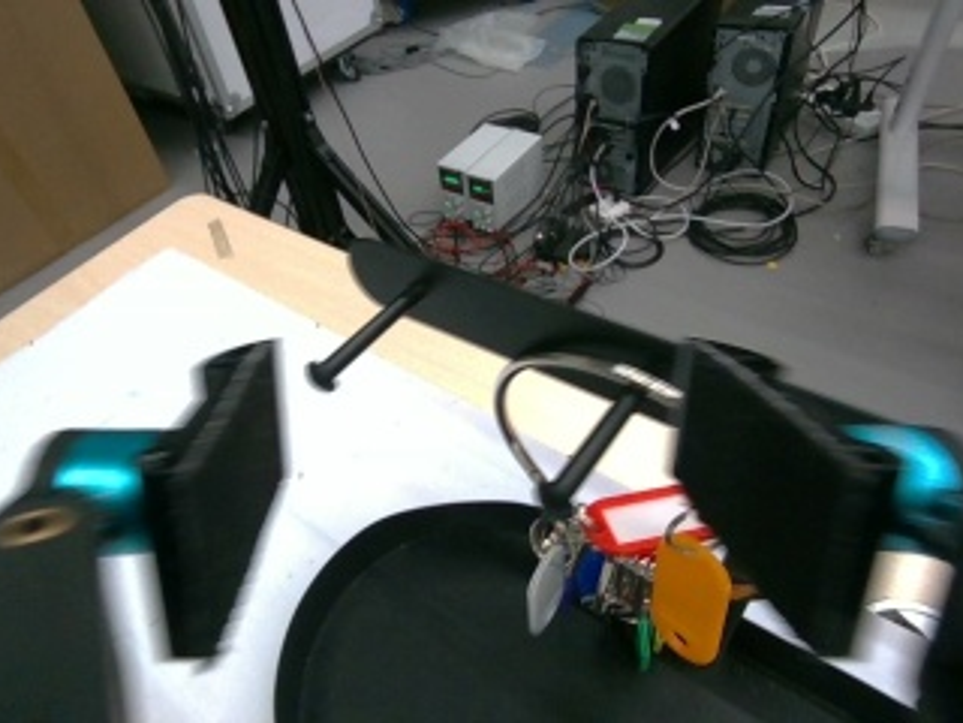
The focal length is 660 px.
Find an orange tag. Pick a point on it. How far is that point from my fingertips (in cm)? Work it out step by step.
Where the fingertips would meet: pixel (463, 399), depth: about 11.2 cm
Orange tag: pixel (693, 579), depth: about 19.5 cm
Ahead = object depth - fingertip depth = 19.5 - 11.2 = 8.3 cm
Right of the fingertips: about 7.6 cm
Down from the fingertips: about 5.9 cm
Straight-line distance = sqrt(ahead^2 + right^2 + down^2) = sqrt(8.3^2 + 7.6^2 + 5.9^2) = 12.7 cm
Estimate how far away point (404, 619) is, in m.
0.304
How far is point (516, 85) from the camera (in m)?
2.083
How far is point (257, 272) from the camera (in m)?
0.543
